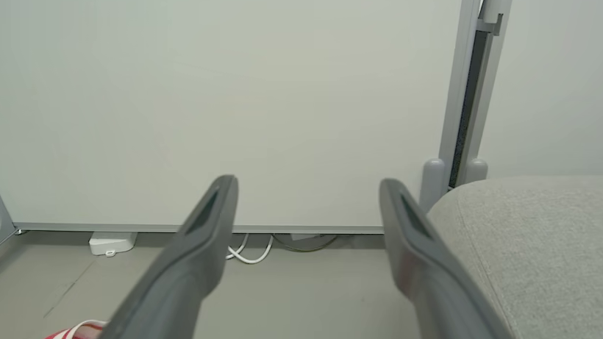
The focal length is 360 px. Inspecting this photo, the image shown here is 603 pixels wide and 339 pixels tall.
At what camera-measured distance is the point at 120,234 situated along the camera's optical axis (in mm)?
848

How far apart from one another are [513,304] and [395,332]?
41.2 cm

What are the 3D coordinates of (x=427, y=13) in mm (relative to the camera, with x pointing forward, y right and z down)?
(564, 200, -248)

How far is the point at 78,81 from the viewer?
25.90 inches

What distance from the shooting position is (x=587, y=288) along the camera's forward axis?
0.805ft

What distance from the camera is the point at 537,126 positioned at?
0.636 metres

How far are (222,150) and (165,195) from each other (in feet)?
0.566

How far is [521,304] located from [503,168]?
49.5cm

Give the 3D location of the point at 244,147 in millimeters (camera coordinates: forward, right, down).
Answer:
(699, -111, -42)

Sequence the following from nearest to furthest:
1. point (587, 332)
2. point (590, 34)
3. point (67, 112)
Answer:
point (587, 332) → point (590, 34) → point (67, 112)

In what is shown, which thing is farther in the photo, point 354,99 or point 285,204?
point 285,204

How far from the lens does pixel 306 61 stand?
2.011ft

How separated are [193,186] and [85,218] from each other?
275mm

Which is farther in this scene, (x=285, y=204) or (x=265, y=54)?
(x=285, y=204)

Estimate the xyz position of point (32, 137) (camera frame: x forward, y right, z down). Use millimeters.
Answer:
(720, -537, -65)

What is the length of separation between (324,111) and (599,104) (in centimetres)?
48.6

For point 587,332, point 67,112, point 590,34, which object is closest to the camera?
point 587,332

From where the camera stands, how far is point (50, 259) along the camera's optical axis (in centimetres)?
83.3

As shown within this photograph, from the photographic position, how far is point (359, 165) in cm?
70.1

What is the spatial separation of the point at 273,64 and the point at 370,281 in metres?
0.467

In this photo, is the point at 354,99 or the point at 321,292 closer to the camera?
the point at 354,99

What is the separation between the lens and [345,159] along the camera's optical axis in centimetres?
69.7

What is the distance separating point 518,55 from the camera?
58.1 cm
